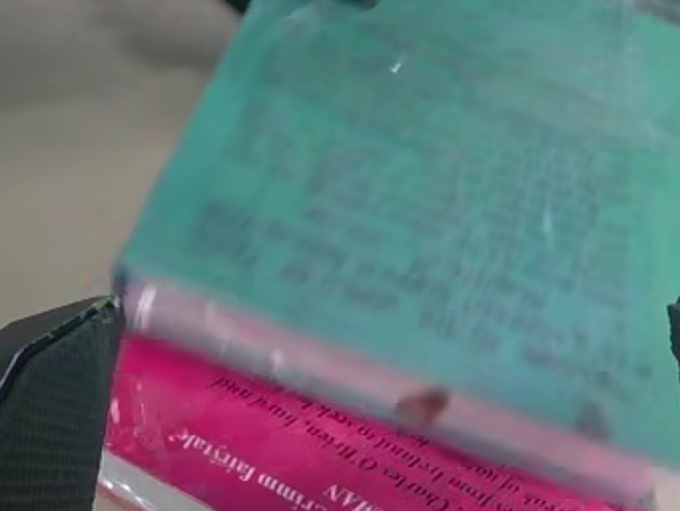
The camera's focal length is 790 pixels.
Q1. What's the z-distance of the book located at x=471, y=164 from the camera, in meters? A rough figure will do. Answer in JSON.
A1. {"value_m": 0.23}

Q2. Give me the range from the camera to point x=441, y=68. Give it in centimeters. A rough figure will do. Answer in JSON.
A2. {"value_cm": 25}

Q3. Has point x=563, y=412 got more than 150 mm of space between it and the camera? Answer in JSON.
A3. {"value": true}

